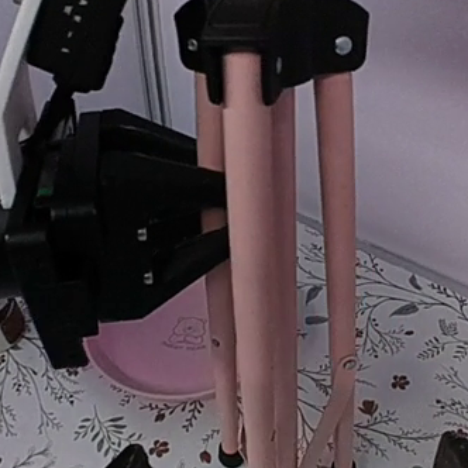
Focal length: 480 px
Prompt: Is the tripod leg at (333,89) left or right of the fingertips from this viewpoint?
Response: Right.

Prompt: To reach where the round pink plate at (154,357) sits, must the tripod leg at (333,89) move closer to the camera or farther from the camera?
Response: Farther.

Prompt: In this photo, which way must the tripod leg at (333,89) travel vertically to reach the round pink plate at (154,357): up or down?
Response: Down.

